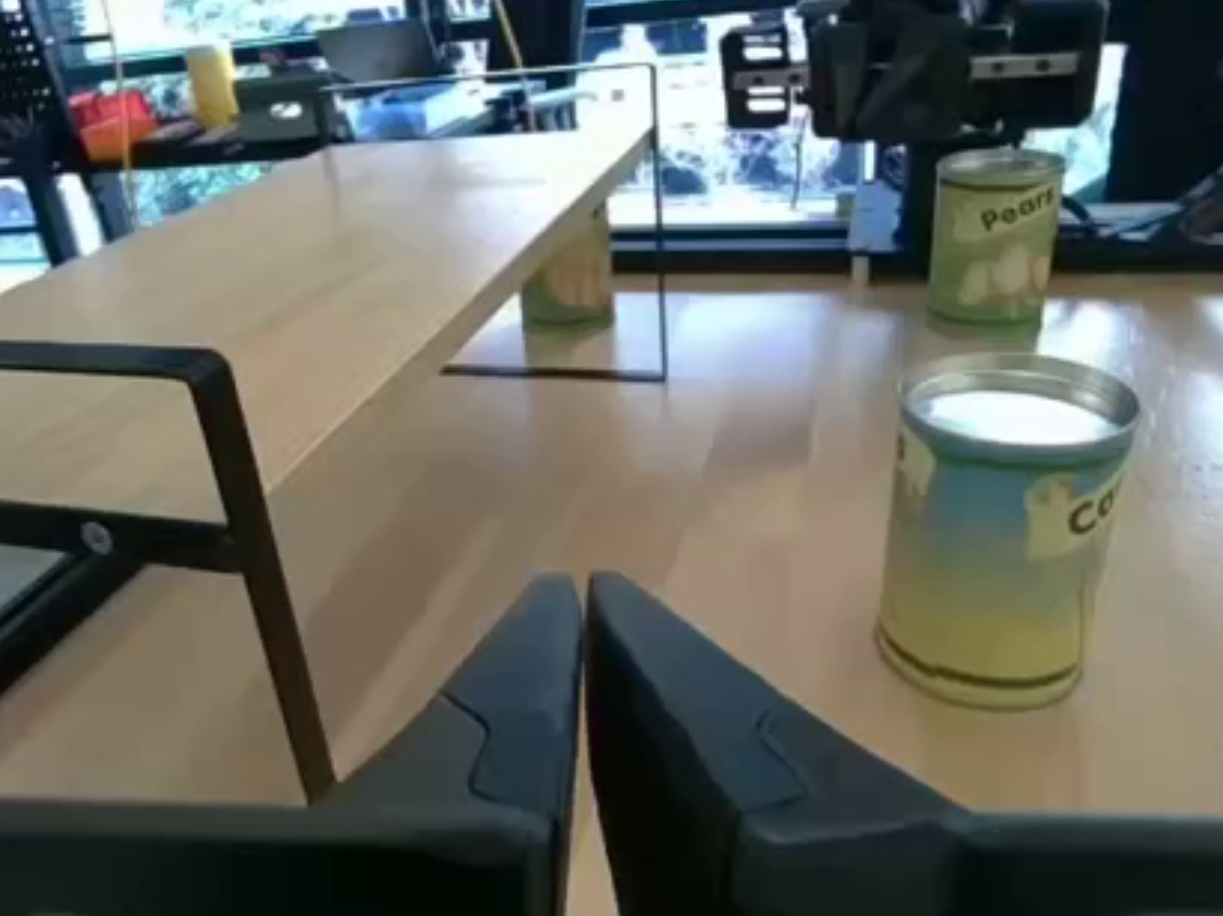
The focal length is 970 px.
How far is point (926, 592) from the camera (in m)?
0.31
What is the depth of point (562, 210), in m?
0.37
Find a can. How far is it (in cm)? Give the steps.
Position in the image: (1015, 419)
Opposite edges: (988, 706), (1024, 356)
Span in pixels = √((1024 - 988)² + (706 - 356)²) = 352 px
Real span ≈ 11.6 cm
Depth = focal length × real span / span in pixels = 970 × 11.6 / 352 = 32.0 cm
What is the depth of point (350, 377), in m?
0.24
